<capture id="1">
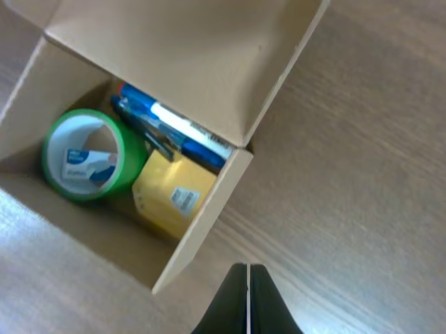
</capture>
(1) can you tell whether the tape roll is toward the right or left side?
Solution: Left
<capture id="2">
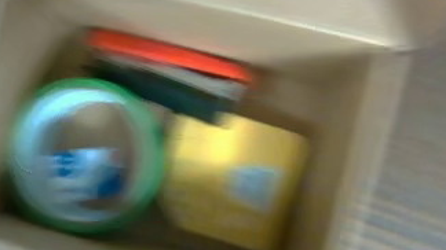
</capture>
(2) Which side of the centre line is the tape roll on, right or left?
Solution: Left
